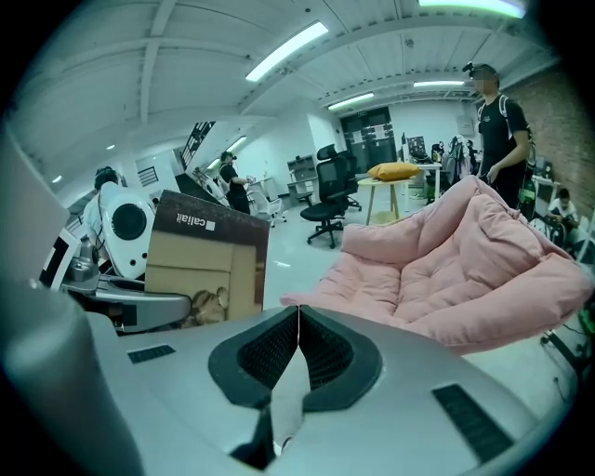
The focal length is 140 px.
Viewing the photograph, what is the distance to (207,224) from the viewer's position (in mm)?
157

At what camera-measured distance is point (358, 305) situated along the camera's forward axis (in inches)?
22.22

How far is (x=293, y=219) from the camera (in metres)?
3.05

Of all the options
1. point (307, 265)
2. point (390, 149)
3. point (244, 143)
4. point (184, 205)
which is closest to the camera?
point (184, 205)

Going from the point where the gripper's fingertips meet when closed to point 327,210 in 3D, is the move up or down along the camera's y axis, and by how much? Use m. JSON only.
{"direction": "up", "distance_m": 0.373}

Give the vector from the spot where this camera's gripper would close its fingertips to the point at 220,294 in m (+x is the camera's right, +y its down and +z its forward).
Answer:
(-0.098, 0.023, 0.062)

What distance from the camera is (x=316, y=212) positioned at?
5.525 ft

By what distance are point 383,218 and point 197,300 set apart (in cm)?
173.2

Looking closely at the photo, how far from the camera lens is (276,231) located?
9.120 ft

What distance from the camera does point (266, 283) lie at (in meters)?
1.51

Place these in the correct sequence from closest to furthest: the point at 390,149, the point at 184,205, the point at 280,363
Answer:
the point at 280,363
the point at 184,205
the point at 390,149

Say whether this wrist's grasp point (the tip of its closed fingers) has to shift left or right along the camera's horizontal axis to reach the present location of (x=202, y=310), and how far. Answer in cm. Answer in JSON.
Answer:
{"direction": "left", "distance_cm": 11.5}

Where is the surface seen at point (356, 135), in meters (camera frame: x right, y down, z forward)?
(1.977, -3.512, 4.004)

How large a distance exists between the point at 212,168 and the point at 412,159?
640.7 cm

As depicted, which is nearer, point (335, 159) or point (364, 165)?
point (335, 159)

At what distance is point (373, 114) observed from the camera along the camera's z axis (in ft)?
11.12

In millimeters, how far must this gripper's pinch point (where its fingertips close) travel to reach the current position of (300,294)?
390

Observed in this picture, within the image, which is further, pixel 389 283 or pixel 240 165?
pixel 240 165

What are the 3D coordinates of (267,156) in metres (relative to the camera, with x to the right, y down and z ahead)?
(-1.018, -2.625, 4.137)

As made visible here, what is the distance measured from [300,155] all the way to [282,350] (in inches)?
166.11

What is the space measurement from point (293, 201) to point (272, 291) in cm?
317.7

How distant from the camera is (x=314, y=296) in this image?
452 millimetres

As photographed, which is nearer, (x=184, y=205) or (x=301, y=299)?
(x=184, y=205)

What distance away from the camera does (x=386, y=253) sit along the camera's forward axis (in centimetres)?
62.8

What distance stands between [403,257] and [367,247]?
185 mm

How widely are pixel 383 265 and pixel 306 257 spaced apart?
3.726ft

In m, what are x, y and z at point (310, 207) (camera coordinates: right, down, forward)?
(0.169, -0.414, 1.916)
